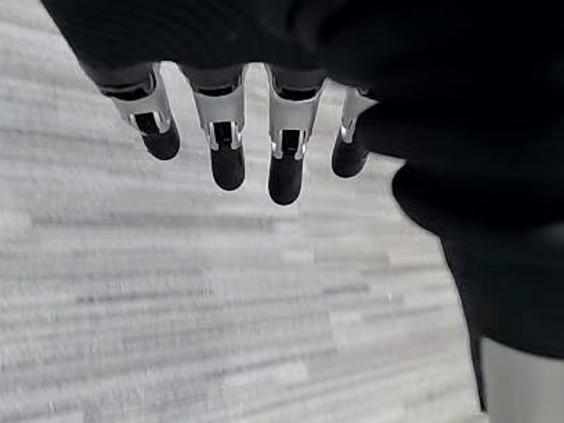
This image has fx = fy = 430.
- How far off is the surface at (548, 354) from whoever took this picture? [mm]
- 60 millimeters
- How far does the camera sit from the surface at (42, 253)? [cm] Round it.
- 57 centimeters
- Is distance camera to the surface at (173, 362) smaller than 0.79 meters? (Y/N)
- Y
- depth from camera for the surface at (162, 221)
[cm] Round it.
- 69 centimeters
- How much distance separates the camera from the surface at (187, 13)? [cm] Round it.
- 7 centimeters
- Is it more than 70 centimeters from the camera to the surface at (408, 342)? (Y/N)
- Y
